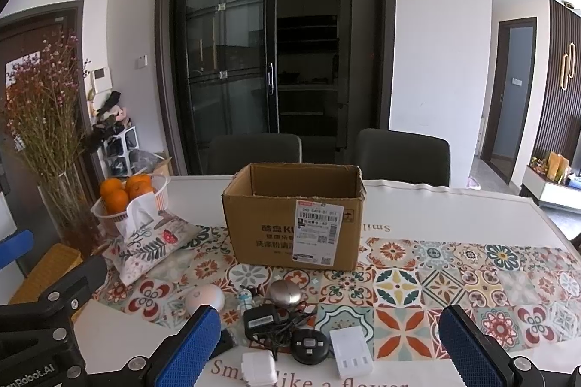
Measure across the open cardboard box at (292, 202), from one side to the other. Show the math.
Real span ≈ 21.4 cm
Opposite edges: (289, 268), (295, 162)
Span in the image = √((295 − 289)² + (268 − 162)²) = 106 px
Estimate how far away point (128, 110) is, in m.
1.482
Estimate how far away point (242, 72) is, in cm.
145.2
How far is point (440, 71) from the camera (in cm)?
125.6
